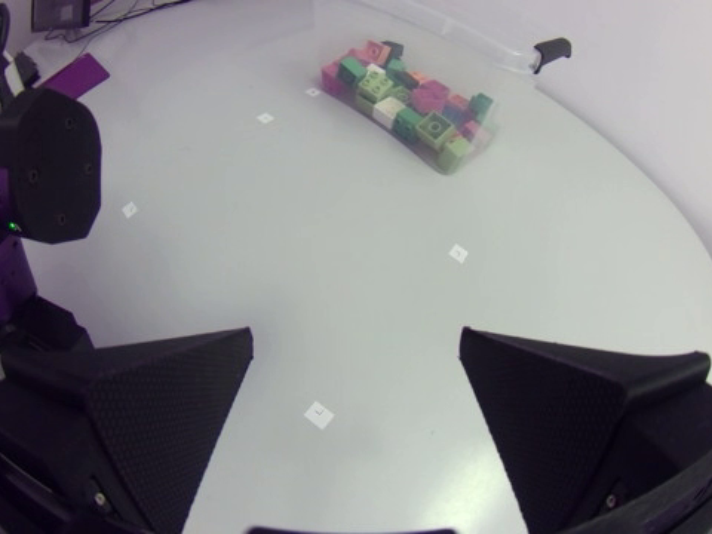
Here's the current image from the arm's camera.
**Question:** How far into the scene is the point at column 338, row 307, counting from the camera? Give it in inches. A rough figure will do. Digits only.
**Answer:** 11

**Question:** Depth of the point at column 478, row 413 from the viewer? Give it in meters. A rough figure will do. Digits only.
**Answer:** 0.25

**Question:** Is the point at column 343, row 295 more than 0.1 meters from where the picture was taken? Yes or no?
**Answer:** Yes

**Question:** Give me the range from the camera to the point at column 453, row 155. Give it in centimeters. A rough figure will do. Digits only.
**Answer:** 33

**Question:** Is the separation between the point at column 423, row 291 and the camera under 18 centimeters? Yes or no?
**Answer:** No

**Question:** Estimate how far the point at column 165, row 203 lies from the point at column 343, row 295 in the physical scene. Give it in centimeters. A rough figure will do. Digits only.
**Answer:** 21

